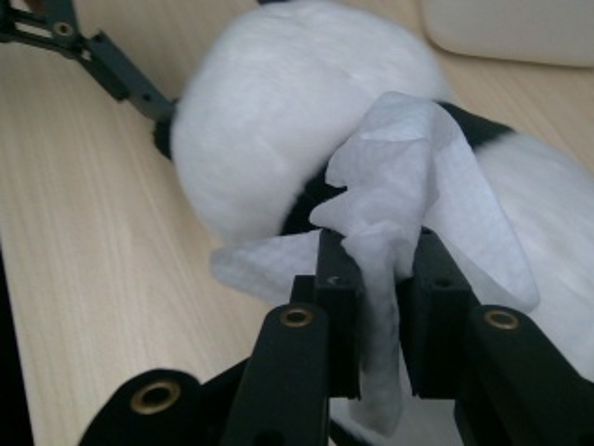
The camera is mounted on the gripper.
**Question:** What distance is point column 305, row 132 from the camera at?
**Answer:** 5.7in

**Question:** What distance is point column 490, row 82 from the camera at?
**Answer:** 12.1in

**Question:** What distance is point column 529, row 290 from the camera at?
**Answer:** 3.4in

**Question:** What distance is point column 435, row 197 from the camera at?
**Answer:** 4.1in

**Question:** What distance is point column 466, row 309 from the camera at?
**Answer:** 2.8in

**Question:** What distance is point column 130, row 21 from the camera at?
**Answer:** 13.0in

